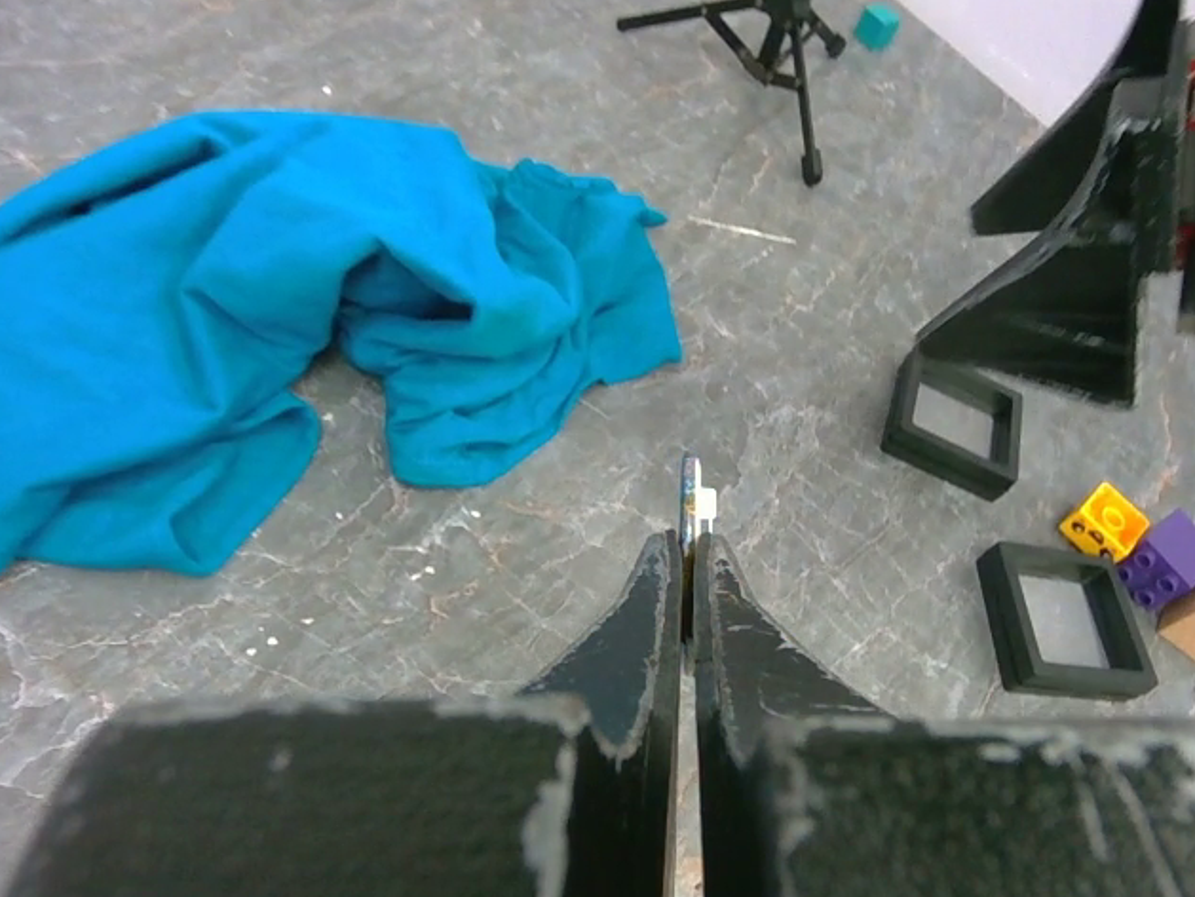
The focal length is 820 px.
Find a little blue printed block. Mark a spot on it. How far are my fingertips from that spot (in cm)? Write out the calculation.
Where the fingertips would meet: pixel (691, 556), depth: about 14.9 cm
Little blue printed block: pixel (1173, 559), depth: about 41.0 cm
Forward = object depth - fingertip depth = 41.0 - 14.9 = 26.1 cm
Right of the fingertips: about 23.9 cm
Down from the fingertips: about 3.5 cm
Distance = sqrt(forward^2 + right^2 + down^2) = sqrt(26.1^2 + 23.9^2 + 3.5^2) = 35.6 cm
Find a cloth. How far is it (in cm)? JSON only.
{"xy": [111, 325], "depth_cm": 29.5}
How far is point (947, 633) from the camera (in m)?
0.383
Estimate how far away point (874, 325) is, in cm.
49.1
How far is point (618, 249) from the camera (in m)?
0.417
